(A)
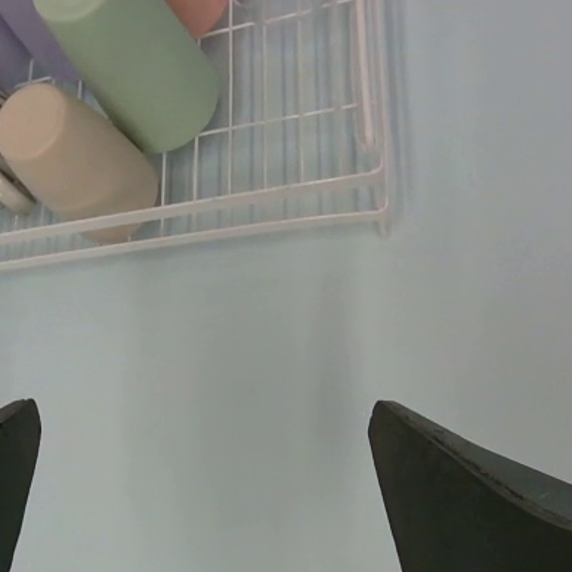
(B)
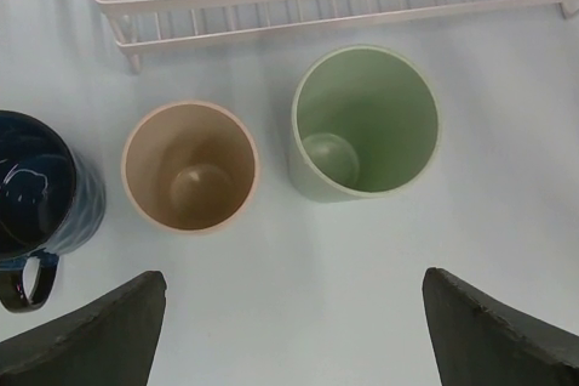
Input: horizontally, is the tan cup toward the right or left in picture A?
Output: left
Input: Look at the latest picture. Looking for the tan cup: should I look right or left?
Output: left
